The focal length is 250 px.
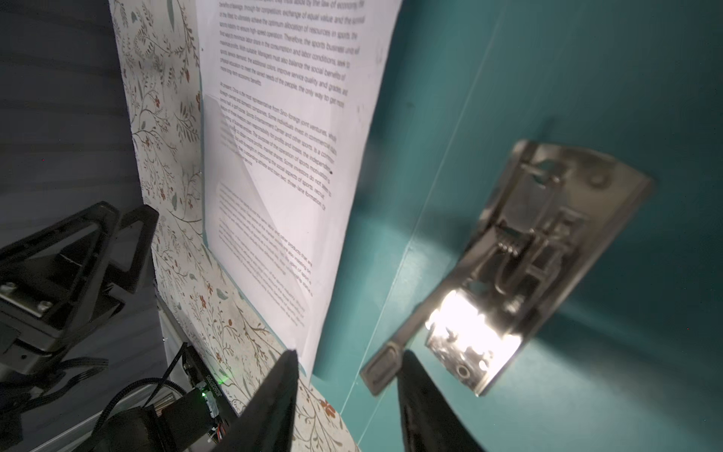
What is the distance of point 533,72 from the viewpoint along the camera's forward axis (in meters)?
0.080

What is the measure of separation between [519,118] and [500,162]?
1.4cm

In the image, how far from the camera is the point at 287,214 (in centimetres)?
18.2

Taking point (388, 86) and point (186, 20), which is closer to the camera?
point (388, 86)

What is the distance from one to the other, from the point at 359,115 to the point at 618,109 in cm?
9.0

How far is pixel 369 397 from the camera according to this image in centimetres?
16.2

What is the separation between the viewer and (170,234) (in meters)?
0.394

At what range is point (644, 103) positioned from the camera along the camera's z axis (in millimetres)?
67

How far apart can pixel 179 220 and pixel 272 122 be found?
265mm

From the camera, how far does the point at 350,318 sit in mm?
159

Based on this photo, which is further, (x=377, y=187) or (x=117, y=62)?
(x=117, y=62)

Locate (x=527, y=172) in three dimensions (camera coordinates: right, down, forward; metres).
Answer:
(0.061, -0.015, 0.085)

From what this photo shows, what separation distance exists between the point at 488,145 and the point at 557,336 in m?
0.068

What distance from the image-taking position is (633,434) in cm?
8.1

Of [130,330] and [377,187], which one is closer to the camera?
[377,187]

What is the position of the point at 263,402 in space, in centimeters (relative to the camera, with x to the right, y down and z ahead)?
(-2.3, 4.6, 6.9)

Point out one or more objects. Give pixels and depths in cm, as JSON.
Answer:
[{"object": "metal clip", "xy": [528, 242], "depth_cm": 8.9}]

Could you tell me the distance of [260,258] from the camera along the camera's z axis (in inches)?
8.72
